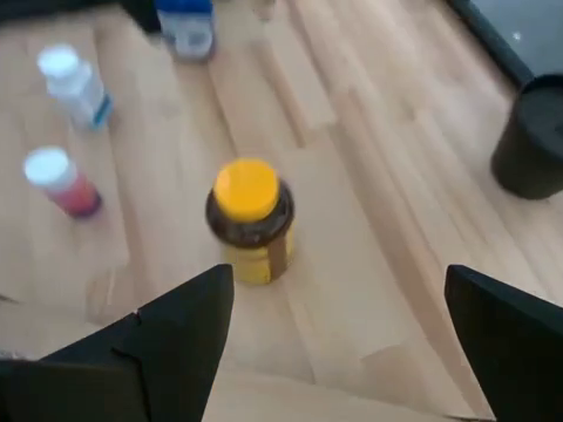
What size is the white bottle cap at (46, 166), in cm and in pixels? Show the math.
Real size ≈ 4.6 cm
Endpoints: (35, 150), (63, 189)
Apparent size = √((63 − 35)² + (189 − 150)²) = 48 px
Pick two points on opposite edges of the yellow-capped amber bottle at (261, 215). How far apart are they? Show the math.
Real size ≈ 6.4 cm
Endpoints: (218, 238), (292, 200)
Apparent size = √((292 − 218)² + (238 − 200)²) = 83 px
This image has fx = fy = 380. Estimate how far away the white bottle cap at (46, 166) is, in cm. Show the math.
Distance = focal length × real size / apparent size = 380 × 4.6 / 48 = 36.4 cm
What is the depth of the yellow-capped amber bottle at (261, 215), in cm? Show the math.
Distance = focal length × real size / apparent size = 380 × 6.4 / 83 = 29.3 cm
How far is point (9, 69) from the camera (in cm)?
49.8
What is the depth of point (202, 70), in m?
0.513
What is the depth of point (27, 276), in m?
0.374
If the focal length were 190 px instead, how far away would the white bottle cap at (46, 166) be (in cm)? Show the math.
Distance = focal length × real size / apparent size = 190 × 4.6 / 48 = 18.2 cm
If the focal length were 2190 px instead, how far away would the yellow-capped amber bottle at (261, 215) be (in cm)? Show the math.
Distance = focal length × real size / apparent size = 2190 × 6.4 / 83 = 168.9 cm
